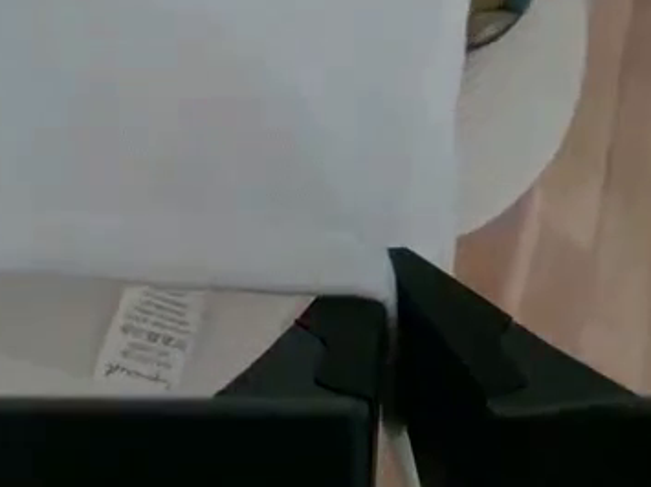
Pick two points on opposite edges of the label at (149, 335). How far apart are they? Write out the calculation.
True size ≈ 2.9 cm
Edge pixels: (110, 321), (191, 350)
Size in pixels = √((191 − 110)² + (350 − 321)²) = 86 px
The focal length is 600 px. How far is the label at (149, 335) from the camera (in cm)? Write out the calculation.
Distance from the camera = focal length × true size ÷ size in pixels = 600 × 2.9 ÷ 86 = 20.2 cm
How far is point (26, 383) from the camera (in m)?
0.17
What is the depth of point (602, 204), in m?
0.35
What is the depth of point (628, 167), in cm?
37.3
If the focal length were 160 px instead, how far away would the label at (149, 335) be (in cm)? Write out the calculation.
Distance from the camera = focal length × true size ÷ size in pixels = 160 × 2.9 ÷ 86 = 5.4 cm
